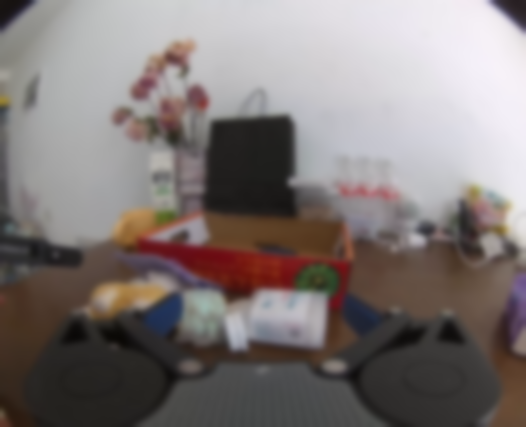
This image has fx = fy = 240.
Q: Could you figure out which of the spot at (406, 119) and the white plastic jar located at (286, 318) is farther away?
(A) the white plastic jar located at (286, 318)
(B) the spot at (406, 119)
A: (B)
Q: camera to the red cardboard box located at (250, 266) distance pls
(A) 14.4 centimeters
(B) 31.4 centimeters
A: (B)
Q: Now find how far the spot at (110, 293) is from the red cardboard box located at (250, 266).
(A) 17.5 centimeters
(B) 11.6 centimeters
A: (A)
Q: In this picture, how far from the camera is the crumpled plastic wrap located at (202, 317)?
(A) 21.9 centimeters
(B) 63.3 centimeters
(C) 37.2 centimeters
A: (A)
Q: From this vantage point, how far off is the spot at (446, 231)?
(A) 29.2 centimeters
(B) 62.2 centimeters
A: (B)
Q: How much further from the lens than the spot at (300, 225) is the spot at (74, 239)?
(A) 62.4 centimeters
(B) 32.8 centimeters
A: (A)
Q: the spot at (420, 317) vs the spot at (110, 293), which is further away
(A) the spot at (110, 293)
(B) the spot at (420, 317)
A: (B)
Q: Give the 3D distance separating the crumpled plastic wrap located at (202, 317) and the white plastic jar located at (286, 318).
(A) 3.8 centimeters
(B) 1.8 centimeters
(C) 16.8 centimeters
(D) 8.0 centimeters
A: (D)
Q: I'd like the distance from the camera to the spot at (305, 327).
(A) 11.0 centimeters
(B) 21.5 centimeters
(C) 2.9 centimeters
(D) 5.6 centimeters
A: (B)
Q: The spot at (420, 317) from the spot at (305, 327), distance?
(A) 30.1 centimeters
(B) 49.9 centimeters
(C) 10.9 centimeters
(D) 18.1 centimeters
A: (D)
